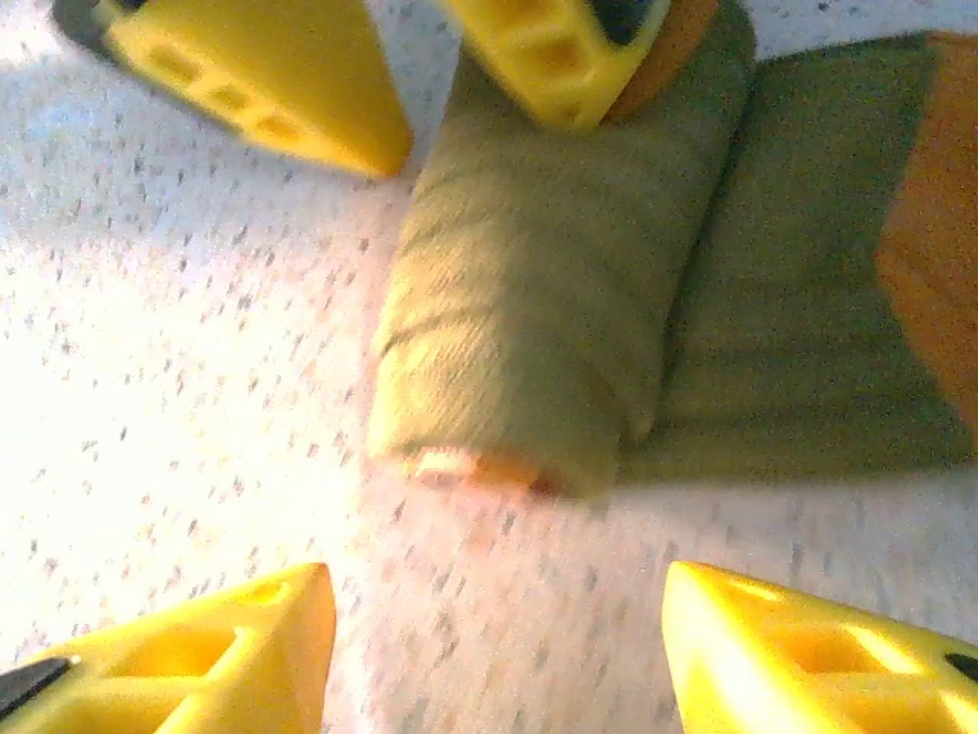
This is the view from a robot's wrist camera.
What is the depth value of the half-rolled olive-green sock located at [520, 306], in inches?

4

